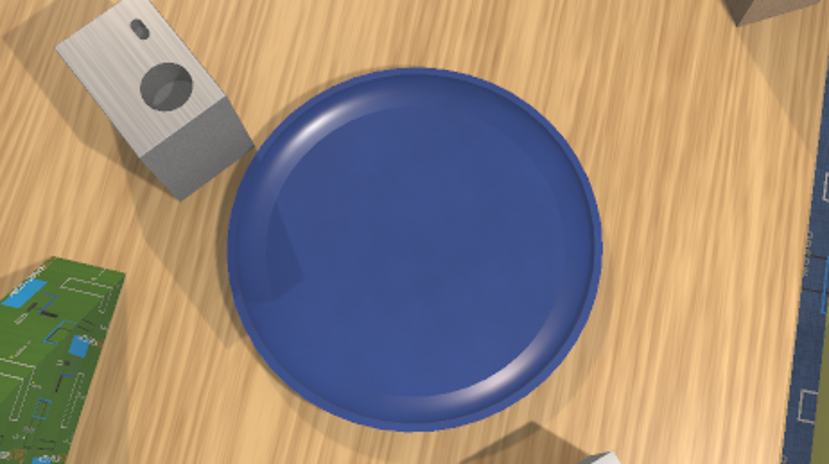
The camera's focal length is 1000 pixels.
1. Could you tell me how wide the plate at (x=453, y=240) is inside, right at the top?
18 cm
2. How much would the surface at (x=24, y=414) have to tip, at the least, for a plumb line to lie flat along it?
0°
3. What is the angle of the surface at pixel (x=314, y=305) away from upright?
90°
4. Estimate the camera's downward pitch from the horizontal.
76°
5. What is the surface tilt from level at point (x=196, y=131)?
90°
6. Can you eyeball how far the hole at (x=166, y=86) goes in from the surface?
2 cm
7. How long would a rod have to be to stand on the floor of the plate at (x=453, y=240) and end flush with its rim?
1 cm
